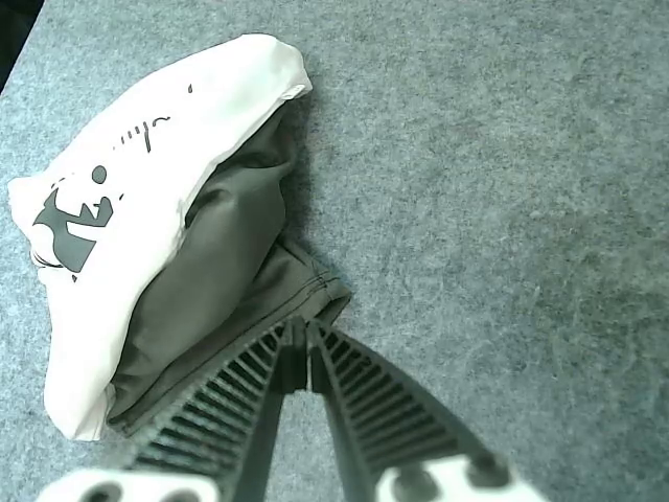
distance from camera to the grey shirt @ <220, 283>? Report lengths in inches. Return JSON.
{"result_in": 10.0}
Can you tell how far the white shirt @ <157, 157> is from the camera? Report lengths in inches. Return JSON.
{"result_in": 10.2}
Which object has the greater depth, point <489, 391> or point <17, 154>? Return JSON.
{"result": "point <17, 154>"}
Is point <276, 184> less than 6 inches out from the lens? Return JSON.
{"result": false}
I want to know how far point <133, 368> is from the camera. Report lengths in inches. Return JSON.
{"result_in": 10.2}
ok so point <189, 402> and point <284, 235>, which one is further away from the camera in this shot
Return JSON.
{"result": "point <284, 235>"}
